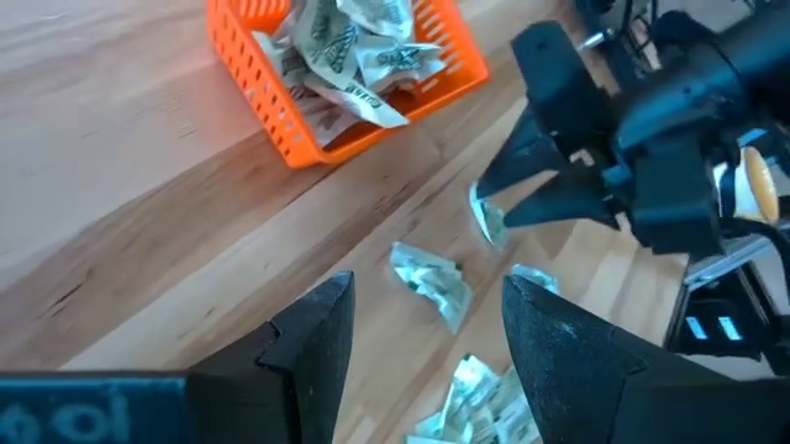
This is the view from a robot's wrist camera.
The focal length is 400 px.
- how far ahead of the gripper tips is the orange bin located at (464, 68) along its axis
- Approximately 198 millimetres.
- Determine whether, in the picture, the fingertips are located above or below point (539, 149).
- In the picture, the fingertips are below point (539, 149).
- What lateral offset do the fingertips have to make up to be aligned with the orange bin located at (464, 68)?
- Maybe 35 millimetres right.
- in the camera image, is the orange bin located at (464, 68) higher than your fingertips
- Yes.
